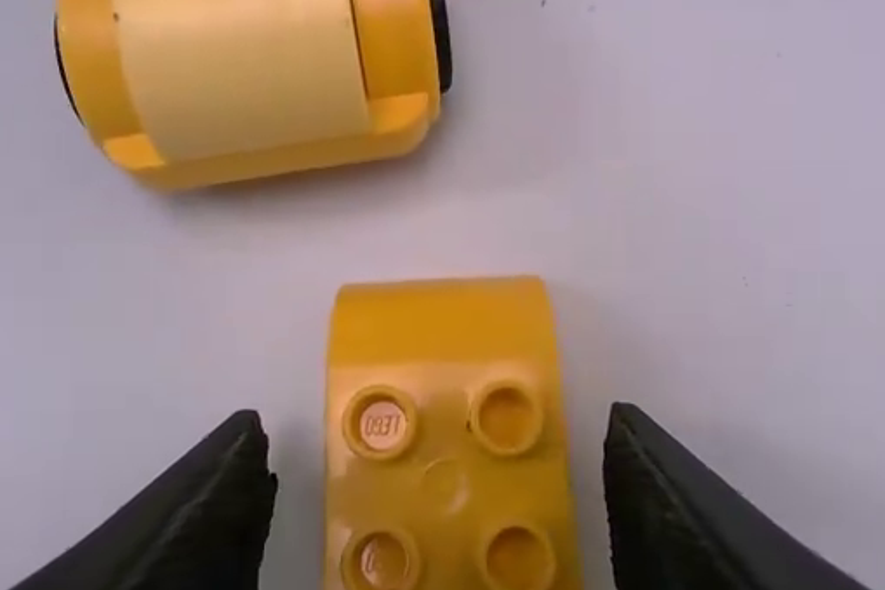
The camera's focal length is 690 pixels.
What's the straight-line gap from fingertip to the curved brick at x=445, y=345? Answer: 0.6 in, roughly.
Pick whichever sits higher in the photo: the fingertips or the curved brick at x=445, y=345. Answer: In the photo, the curved brick at x=445, y=345 appears higher than the fingertips.
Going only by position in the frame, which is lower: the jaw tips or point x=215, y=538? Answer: Point x=215, y=538 is lower in the frame.
